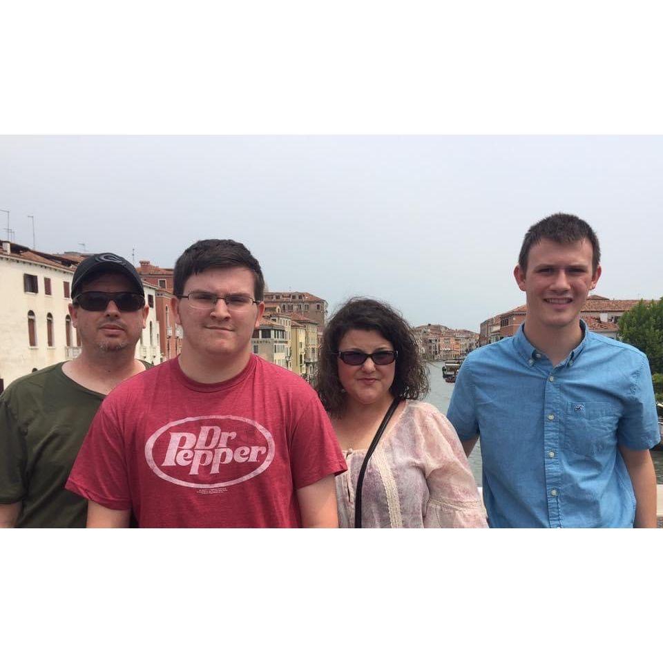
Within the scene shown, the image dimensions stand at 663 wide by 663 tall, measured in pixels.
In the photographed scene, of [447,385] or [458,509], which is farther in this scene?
[447,385]

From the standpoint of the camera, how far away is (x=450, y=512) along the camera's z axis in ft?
4.44

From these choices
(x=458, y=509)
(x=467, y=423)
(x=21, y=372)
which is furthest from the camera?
(x=21, y=372)

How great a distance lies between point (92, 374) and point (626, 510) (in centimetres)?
182

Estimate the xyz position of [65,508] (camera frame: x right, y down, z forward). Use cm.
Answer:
(-79, 53, 139)

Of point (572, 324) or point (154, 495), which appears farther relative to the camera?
point (572, 324)

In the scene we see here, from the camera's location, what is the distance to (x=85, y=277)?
1.52 m

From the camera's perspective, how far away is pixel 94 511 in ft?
3.86

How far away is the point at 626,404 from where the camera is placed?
151 centimetres

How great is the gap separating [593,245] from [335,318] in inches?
33.5

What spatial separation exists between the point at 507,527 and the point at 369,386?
2.30 feet

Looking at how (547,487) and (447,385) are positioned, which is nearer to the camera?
(547,487)

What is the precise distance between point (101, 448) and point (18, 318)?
872cm

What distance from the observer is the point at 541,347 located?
156cm

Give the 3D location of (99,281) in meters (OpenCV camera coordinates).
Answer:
(-0.77, -0.17, 1.54)

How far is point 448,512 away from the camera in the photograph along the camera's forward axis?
1356mm

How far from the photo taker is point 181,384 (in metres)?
1.21

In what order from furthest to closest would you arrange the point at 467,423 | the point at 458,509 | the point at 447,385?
the point at 447,385
the point at 467,423
the point at 458,509

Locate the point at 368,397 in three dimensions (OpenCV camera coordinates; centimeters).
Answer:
(11, 20, 142)

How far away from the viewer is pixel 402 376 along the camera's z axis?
59.4 inches

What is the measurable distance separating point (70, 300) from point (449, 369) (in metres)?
2.60

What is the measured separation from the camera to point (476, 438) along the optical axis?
172 centimetres

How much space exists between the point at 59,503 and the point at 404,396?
1.10 meters
